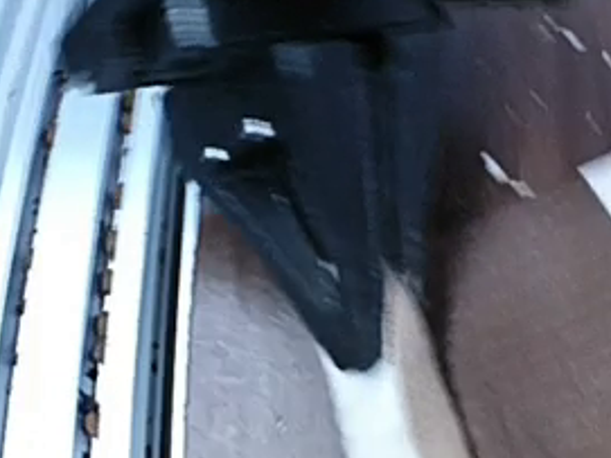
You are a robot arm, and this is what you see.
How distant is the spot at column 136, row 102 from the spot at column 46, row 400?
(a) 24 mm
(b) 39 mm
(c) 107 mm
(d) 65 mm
(c) 107 mm

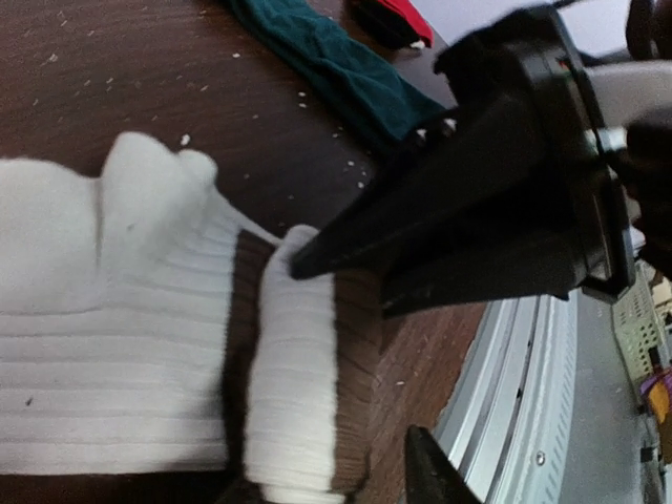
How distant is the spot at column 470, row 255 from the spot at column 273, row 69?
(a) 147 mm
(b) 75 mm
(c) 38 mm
(a) 147 mm

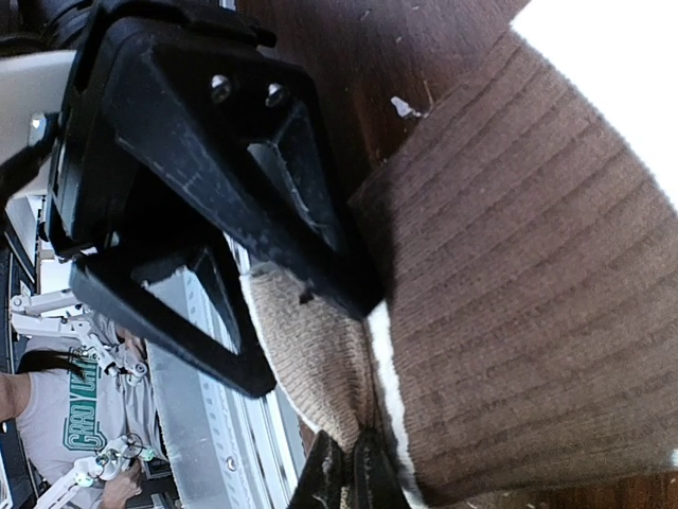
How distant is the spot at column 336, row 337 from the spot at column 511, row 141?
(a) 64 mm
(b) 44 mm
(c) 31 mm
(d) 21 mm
(a) 64 mm

